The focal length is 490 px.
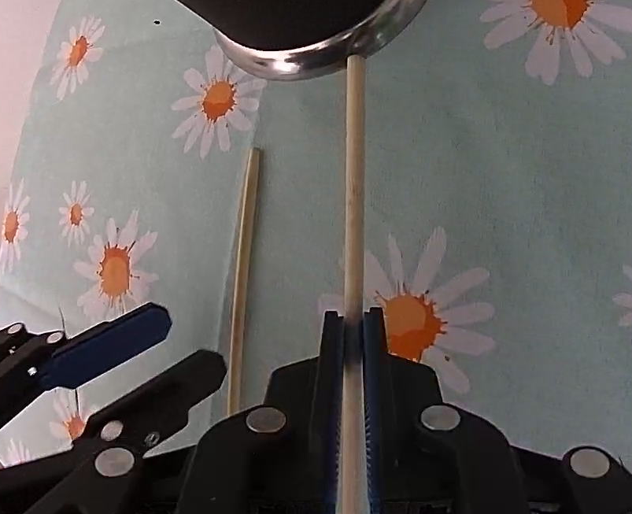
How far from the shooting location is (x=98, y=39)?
27.0cm

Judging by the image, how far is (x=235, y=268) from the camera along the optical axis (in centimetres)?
20.3

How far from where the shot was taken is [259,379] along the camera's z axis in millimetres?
195

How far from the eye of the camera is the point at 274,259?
0.638ft

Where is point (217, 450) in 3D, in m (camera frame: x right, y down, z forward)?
(-0.017, 0.032, 0.075)

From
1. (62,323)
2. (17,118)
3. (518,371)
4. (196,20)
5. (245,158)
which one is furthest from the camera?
(17,118)

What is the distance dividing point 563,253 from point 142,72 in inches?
9.00

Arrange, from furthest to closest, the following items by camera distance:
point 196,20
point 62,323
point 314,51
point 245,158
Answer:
point 62,323
point 196,20
point 245,158
point 314,51

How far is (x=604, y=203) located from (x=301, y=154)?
0.117 metres

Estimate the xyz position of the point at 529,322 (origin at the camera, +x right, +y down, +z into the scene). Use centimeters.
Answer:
(7.0, 2.3, 14.8)

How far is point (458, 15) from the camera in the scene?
0.164 m

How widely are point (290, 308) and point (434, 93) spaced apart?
99 mm

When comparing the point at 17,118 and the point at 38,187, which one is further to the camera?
the point at 17,118

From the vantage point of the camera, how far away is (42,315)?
274 millimetres

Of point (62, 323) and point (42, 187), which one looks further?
point (42, 187)

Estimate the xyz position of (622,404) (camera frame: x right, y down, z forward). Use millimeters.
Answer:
(99, 51, 131)

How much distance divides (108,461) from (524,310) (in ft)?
0.429

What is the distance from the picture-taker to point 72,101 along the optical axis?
0.276 m

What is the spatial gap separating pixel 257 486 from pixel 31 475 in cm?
4.9

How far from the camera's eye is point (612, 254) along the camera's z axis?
13.6cm

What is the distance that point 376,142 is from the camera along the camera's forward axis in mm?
177

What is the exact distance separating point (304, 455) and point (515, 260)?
0.106 meters
